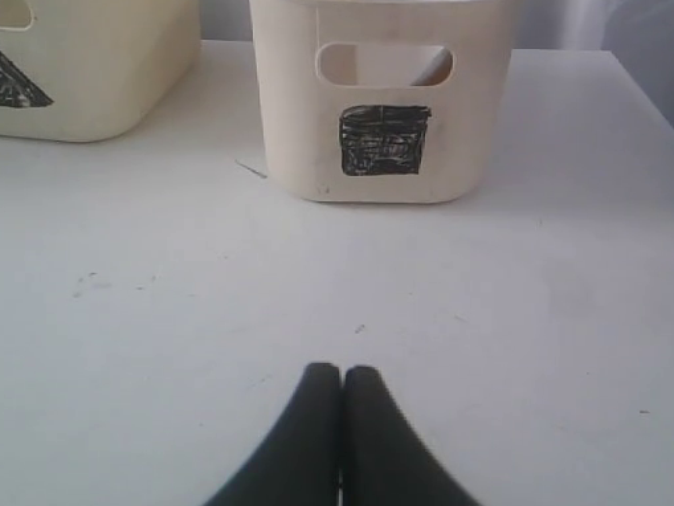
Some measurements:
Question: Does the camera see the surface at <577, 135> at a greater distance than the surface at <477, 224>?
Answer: yes

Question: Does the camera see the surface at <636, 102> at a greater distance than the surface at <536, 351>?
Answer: yes

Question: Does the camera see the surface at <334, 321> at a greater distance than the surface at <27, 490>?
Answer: yes

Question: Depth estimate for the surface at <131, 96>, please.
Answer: about 20.7 in

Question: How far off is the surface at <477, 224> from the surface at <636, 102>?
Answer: about 10.6 in

